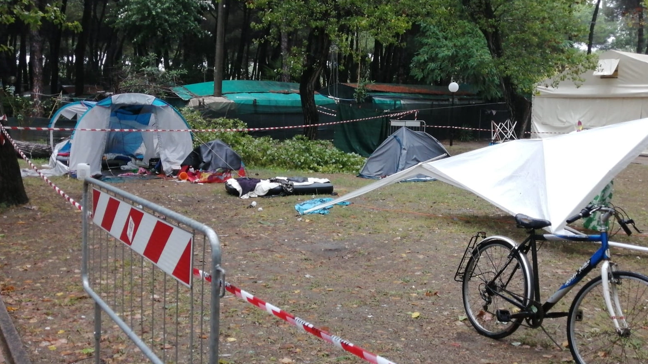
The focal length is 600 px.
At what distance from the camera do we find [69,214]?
907 cm

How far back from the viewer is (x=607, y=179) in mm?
6689

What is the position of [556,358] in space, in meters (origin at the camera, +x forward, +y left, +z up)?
(4.29, -1.65, -1.26)

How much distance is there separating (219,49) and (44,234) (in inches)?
608

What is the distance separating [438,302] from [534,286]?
136 cm

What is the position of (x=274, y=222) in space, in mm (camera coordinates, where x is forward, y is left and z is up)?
(8927, 738, -603)

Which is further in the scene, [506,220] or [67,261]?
[506,220]

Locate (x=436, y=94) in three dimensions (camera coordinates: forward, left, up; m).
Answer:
(30.04, -5.62, 4.35)

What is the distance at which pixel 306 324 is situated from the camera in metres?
2.64

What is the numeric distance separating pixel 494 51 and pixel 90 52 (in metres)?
32.2

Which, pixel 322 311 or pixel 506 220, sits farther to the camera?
pixel 506 220

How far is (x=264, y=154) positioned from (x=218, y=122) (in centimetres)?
252

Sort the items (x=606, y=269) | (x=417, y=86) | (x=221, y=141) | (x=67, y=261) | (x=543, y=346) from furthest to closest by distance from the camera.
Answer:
(x=417, y=86) → (x=221, y=141) → (x=67, y=261) → (x=543, y=346) → (x=606, y=269)

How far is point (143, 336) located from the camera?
14.0 feet

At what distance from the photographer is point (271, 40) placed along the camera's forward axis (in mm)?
17684

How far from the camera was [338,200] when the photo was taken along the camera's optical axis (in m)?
9.21

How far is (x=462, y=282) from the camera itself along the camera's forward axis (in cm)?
553

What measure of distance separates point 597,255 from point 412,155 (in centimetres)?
1116

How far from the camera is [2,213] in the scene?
8836mm

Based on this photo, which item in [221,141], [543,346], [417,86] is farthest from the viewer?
[417,86]

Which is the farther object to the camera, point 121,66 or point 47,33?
point 47,33

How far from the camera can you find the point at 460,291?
5843 mm

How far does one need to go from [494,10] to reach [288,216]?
12.9 metres
